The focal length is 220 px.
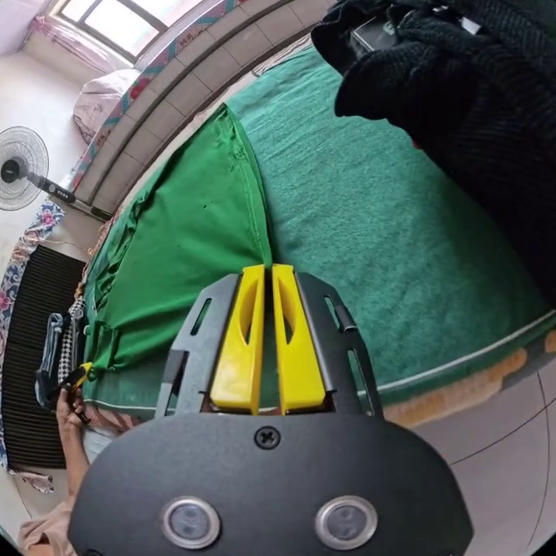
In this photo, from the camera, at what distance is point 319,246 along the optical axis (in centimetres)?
29.7

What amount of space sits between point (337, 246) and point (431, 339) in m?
0.161

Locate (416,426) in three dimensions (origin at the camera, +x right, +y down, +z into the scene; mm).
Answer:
(158, 169, 185)

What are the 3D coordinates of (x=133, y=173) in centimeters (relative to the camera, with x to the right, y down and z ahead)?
(-146.1, -105.0, 175.8)

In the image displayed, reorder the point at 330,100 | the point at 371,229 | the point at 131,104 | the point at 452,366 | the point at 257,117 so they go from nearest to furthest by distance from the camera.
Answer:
the point at 452,366, the point at 371,229, the point at 330,100, the point at 257,117, the point at 131,104

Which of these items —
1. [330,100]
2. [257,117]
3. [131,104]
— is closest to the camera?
[330,100]

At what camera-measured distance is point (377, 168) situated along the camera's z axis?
28.3cm

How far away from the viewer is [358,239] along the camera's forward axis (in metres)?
0.268

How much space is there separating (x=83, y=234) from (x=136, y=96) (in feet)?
4.872

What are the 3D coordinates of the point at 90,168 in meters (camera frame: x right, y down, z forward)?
(-1.840, -1.071, 1.486)

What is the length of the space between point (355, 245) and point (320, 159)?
18.9 centimetres

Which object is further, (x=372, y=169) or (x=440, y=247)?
(x=372, y=169)

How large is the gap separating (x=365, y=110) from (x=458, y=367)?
0.927 feet

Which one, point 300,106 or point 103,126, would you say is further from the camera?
point 103,126

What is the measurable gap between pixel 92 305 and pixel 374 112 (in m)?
1.532

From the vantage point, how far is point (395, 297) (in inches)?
8.71

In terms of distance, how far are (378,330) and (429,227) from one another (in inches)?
5.34

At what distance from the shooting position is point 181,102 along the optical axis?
1365 mm

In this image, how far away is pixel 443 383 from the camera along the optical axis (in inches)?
6.84

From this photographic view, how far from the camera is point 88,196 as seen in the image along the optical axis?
1.710 m

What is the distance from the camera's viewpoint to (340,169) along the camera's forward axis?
319 millimetres

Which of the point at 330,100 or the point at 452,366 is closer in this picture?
the point at 452,366

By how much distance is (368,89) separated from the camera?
0.157 m
